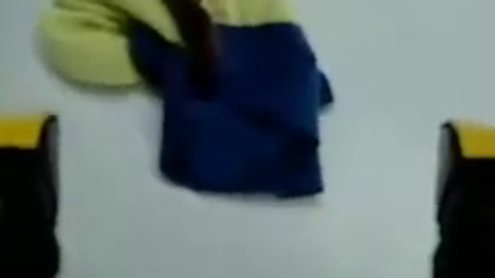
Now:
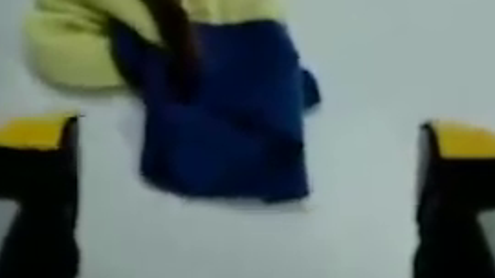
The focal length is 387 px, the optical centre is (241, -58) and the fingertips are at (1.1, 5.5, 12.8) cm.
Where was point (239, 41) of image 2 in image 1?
[257, 41]
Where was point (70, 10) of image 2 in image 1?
[89, 8]
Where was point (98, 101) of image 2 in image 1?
[114, 98]
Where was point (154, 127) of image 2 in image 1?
[173, 123]
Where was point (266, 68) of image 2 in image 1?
[284, 69]
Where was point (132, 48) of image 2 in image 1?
[152, 47]
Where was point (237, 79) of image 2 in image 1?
[255, 79]
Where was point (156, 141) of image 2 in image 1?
[175, 138]
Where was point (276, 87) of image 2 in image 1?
[293, 87]
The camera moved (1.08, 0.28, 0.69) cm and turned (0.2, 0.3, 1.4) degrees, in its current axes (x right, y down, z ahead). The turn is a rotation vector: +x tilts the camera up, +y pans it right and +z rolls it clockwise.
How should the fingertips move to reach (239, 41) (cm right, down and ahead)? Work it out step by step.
Same point in image 1: (257, 41)
Lens distortion: too large to triangulate
Estimated depth ≈ 20.8 cm
Right of the camera = (x - centre x) × depth / focal length = (239 - 241) × 20.8 / 387 = -0.1 cm
Down from the camera = (y - centre y) × depth / focal length = (41 - (-58)) × 20.8 / 387 = 5.3 cm
From the fingertips = (right, down, depth) - fingertips = (-0.1, 5.3, 20.8) - (1.1, 5.5, 12.8) = (-1.2, -0.2, 8.0) cm
Between the fingers? no
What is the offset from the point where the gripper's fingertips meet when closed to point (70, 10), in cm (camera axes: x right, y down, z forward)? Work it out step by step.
Same point in image 1: (89, 8)
Lens distortion: too large to triangulate
Estimated depth ≈ 24.6 cm
Right of the camera ≈ -11.8 cm
Down from the camera ≈ 4.7 cm
From the fingertips = (right, down, depth) - fingertips = (-11.8, 4.7, 24.6) - (1.1, 5.5, 12.8) = (-12.9, -0.8, 11.8) cm
Between the fingers? no
